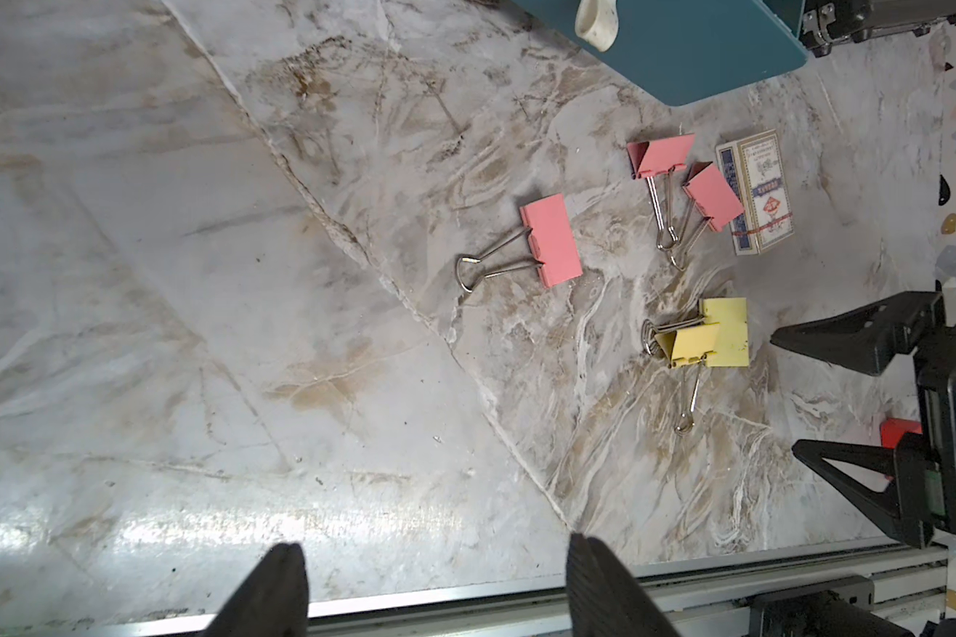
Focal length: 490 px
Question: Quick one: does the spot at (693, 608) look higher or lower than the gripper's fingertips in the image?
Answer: Lower.

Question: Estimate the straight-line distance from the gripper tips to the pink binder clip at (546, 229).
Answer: Approx. 232mm.

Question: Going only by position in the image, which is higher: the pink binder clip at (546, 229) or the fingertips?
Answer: The pink binder clip at (546, 229).

